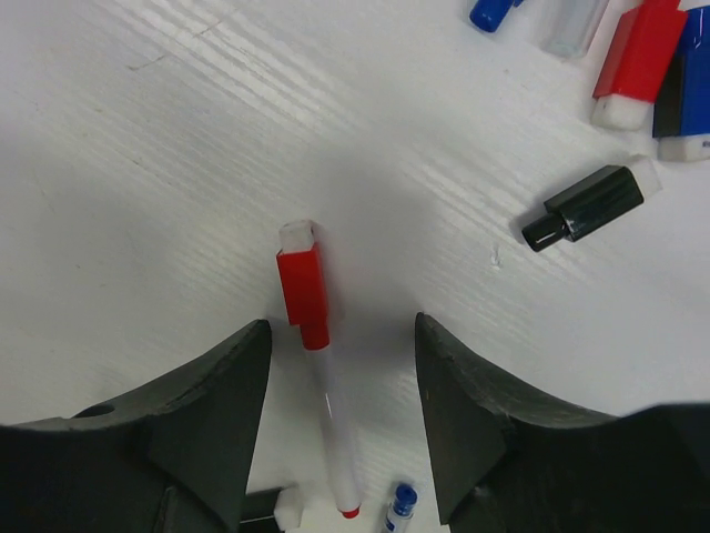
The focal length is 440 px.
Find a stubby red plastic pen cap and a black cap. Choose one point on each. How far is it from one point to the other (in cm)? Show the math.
Stubby red plastic pen cap: pixel (649, 30), depth ~ 11.4 cm
Black cap: pixel (548, 230), depth ~ 13.1 cm
Difference across the image ~ 5.5 cm
Depth difference = 13.1 - 11.4 = 1.7 cm
Total distance = sqrt(difference across the image**2 + depth difference**2) = sqrt(5.5**2 + 1.7**2) = 5.8 cm
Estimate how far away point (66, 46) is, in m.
0.129
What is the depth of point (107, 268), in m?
0.148
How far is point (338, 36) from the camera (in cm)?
12.6
